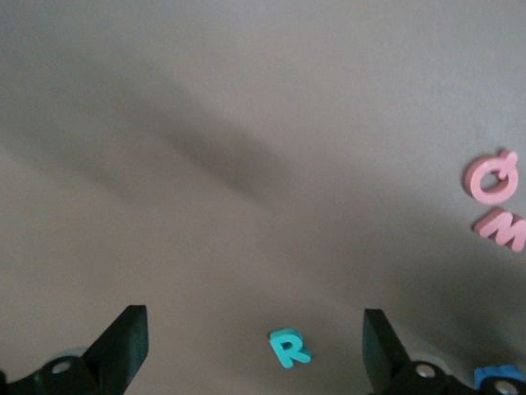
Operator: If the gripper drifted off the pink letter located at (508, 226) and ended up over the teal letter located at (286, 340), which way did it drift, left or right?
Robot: Left
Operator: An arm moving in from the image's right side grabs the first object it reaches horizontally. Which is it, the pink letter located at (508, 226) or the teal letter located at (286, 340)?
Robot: The pink letter
